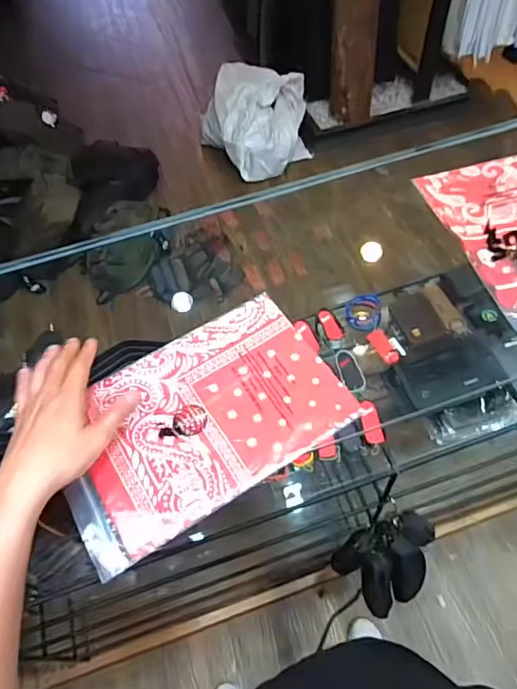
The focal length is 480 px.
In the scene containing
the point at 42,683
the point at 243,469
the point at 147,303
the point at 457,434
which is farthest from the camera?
the point at 147,303

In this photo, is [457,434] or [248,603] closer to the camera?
[457,434]

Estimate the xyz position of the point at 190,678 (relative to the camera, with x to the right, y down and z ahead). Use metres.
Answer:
(-0.190, 0.935, 1.333)

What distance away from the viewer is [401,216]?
1618 millimetres

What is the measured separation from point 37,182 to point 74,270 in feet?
1.300

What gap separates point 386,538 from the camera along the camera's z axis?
977mm

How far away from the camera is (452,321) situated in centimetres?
86.7

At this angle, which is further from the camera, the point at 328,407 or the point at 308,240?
the point at 308,240

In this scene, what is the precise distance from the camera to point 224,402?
1.705 ft

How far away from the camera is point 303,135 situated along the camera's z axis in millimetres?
2546

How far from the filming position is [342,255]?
2.151 metres

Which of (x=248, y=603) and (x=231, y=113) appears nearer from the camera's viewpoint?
(x=248, y=603)

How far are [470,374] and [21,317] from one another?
6.631 feet

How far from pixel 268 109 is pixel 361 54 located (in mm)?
494

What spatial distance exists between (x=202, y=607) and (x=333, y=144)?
2.318 meters

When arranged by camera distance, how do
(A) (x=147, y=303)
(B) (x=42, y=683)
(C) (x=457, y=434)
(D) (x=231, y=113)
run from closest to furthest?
(C) (x=457, y=434), (B) (x=42, y=683), (A) (x=147, y=303), (D) (x=231, y=113)

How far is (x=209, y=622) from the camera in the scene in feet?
4.504

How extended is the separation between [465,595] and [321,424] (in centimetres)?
122.8

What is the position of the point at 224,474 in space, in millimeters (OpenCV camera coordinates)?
(-34, 130, 477)

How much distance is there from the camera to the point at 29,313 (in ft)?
7.203

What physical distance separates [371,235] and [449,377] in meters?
1.554

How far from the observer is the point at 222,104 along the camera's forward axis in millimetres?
2395

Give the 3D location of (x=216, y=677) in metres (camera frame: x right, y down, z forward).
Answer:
(-0.118, 0.933, 1.335)
